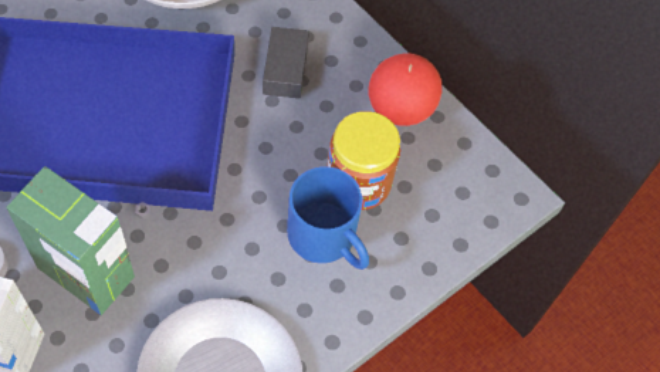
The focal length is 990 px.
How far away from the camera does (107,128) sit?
115.9 centimetres

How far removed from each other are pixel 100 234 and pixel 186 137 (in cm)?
25.8

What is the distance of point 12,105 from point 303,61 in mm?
355

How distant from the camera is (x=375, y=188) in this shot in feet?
3.559

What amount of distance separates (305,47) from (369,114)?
166mm

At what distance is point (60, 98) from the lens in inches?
46.22

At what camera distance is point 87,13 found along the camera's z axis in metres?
1.239

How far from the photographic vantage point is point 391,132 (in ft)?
3.497

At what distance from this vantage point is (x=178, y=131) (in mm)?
1163

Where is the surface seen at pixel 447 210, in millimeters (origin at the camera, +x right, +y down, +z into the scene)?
(132, 28, 1140)

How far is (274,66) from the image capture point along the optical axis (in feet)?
3.874

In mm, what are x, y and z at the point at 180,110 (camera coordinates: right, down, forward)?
(-178, -92, 1177)

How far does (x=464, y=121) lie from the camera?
3.928 ft
